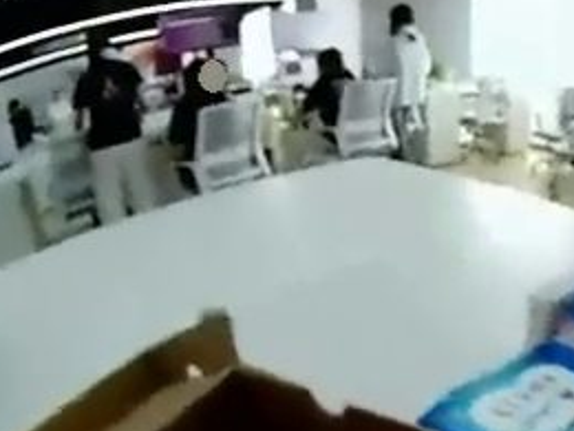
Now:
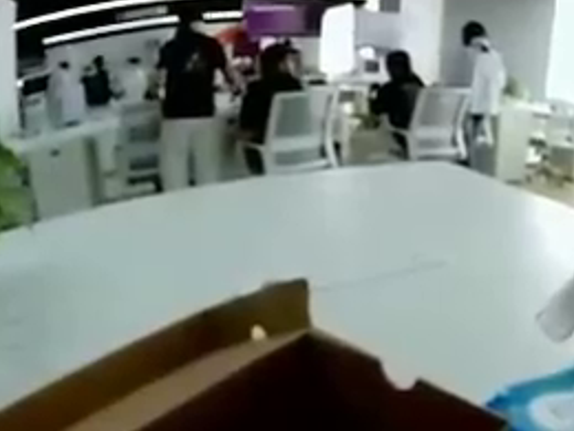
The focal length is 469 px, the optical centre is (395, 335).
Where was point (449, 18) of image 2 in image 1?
[367, 9]
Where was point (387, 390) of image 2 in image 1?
[319, 418]
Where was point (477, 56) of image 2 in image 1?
[402, 45]
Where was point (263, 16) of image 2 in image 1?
[180, 31]
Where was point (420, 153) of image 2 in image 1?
[351, 149]
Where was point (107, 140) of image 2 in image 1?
[39, 179]
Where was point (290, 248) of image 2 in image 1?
[227, 268]
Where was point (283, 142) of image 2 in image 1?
[213, 156]
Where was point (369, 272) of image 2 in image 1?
[303, 286]
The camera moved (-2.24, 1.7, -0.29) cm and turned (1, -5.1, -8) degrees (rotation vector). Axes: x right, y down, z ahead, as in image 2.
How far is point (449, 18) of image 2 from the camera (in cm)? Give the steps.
Match in image 1: (367, 9)
Lens distortion: too large to triangulate
Depth by eye ≈ 596.6 cm
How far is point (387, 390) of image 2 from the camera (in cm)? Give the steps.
Match in image 1: (319, 418)
Lens distortion: small
Without the rotation = (319, 418) rotated by (-1, 5.1, 8) degrees = (350, 417)
Shift in x = 350 − 387 = -37 px
Pixels from centre = 350 − 395 = -45 px
Depth = (focal length × move right − pixels from centre × move ahead) ÷ shift = (469 × (-2.24) − (-45) × (-0.29)) ÷ (-37) = (-1050.56 − 13.05) ÷ (-37) = -1063.61 ÷ (-37) = 28.7 cm
